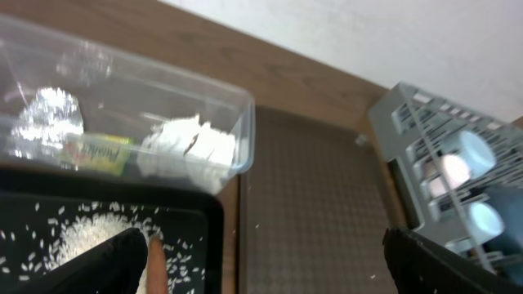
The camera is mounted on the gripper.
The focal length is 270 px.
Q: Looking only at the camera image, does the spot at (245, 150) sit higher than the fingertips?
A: Yes.
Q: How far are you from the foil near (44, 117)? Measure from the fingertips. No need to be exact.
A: 0.36 meters in a straight line.
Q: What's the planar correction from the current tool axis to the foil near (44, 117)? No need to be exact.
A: It's 0.27 meters left and 0.04 meters down.
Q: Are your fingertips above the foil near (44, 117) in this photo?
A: No.
